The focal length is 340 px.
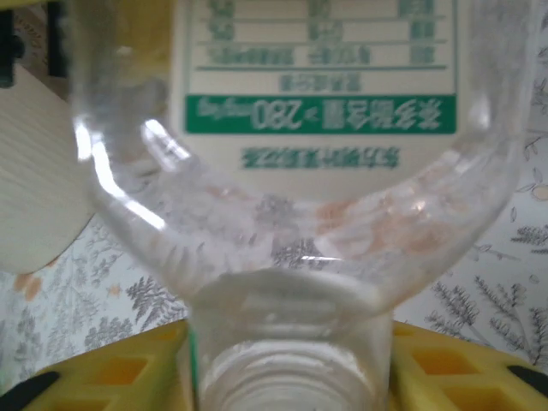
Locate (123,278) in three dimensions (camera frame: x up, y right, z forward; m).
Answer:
(-0.070, -0.146, 0.318)

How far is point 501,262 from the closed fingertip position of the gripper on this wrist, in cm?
14.0

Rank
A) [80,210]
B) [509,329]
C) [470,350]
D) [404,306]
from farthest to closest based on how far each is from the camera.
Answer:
[80,210]
[404,306]
[509,329]
[470,350]

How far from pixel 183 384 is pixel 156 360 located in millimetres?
11

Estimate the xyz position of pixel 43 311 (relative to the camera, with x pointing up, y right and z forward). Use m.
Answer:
(-0.116, -0.255, 0.361)

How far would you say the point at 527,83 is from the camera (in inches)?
8.20

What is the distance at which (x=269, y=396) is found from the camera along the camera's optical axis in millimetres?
43

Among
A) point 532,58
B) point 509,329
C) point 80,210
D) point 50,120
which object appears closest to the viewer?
point 509,329

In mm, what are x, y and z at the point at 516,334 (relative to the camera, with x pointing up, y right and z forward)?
(-61, 113, 155)

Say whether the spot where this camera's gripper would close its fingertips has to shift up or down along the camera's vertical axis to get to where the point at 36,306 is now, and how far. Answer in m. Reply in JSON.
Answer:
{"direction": "down", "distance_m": 0.079}

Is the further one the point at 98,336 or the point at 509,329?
the point at 98,336

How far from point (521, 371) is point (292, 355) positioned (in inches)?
1.86

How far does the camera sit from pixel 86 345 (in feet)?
0.982

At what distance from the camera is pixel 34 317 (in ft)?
1.195

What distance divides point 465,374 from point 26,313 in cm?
45.7

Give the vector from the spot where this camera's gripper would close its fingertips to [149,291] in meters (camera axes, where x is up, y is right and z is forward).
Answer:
(-0.040, -0.113, 0.199)

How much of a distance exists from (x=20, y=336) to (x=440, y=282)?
0.420 metres

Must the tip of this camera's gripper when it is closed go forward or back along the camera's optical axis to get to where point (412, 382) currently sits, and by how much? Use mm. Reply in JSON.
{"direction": "back", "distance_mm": 35}

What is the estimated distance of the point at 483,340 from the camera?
0.160m

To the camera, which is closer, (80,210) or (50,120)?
(50,120)

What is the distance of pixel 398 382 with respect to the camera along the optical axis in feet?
0.211

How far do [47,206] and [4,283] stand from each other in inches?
6.45

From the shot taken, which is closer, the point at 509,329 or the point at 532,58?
the point at 509,329

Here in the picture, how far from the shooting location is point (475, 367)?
2.49 inches

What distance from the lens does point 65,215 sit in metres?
0.382

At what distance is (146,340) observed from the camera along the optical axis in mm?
76
